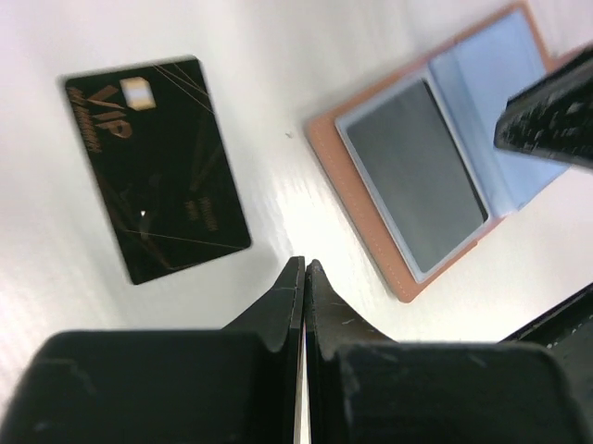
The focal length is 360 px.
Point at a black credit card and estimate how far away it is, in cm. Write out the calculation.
Location: (145, 117)
Opposite edges: (129, 67), (192, 265)
Apparent span = √((192 − 129)² + (265 − 67)²) = 208 px
Actual span ≈ 8.4 cm
Depth = focal length × actual span / apparent span = 360 × 8.4 / 208 = 14.5 cm
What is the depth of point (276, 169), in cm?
16.5
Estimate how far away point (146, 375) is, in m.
0.032
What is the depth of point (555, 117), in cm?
12.2
